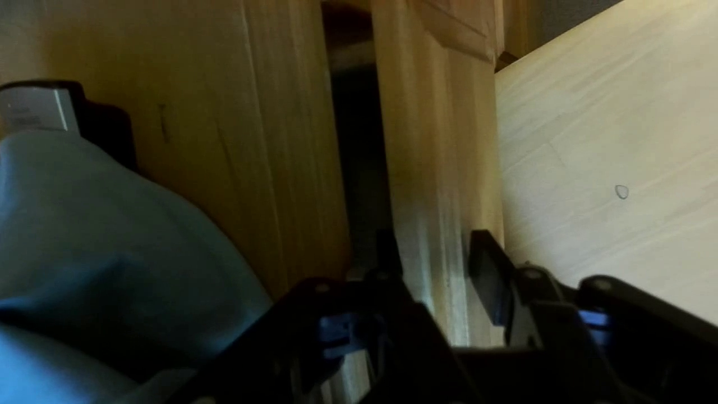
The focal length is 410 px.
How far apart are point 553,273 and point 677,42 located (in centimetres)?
23.2

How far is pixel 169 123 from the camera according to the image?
6.04 inches

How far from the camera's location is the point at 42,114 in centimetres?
14.4

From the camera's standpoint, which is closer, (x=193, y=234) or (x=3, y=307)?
(x=3, y=307)

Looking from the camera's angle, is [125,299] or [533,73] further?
[533,73]

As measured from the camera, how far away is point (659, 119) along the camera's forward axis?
36.3cm

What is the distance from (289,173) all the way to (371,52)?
5.2 centimetres

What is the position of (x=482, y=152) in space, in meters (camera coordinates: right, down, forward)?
(0.054, -0.023, 0.184)

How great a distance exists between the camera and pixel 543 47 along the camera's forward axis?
39.1cm

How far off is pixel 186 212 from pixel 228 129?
0.032 metres

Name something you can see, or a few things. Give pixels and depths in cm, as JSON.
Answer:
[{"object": "central topmost drawer", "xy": [437, 157], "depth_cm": 15.2}, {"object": "counter", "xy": [280, 140], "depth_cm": 13.3}]

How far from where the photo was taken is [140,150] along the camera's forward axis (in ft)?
0.544

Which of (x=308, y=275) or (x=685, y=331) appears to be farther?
(x=308, y=275)

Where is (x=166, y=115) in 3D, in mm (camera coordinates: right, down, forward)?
(-72, -33, 153)

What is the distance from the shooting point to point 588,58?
37.7 centimetres

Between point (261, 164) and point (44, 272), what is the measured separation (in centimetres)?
6.5

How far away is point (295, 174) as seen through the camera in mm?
134

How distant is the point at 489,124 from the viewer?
0.632 ft
